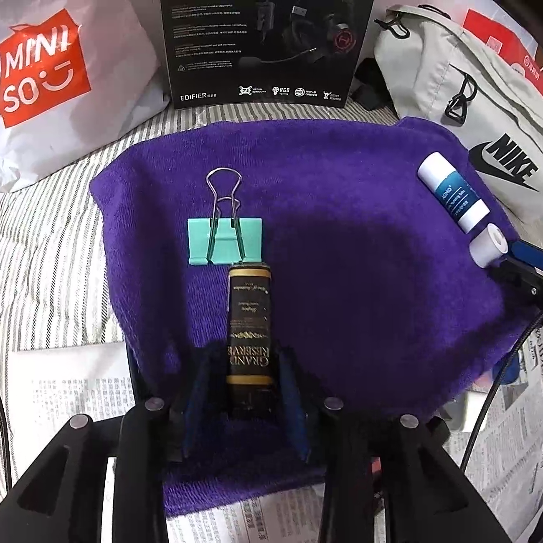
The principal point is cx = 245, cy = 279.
<question>how far is the mint binder clip from the camera along each axis (x forward, y right, z down)? give three numbers in centimeters.</question>
<answer>[14.0, -1.0, -2.7]</answer>
<question>Express the location of the dark tube relative to the camera as a 3D vector in centimeters, with the axes being x forward, y right, z down.</question>
<answer>[12.2, 0.4, 2.1]</answer>
